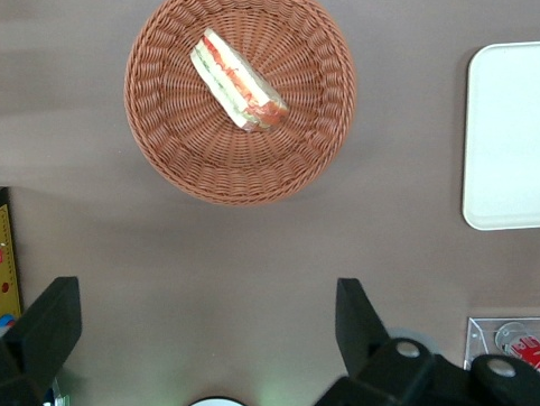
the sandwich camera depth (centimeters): 49.7
